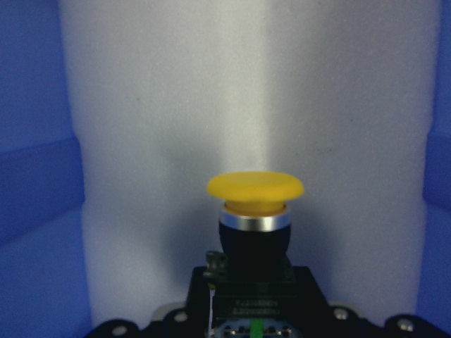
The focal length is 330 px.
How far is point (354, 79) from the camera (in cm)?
15.8
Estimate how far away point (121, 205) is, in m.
0.175
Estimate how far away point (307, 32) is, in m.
0.155
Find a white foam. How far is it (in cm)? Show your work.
Position in the image: (190, 91)
Edges: (84, 163), (423, 163)
Apparent size = 423 - 84 = 339 px
Real size ~ 17.3 cm
Distance from the camera = focal length * real size / apparent size = 330 * 17.3 / 339 = 16.8 cm
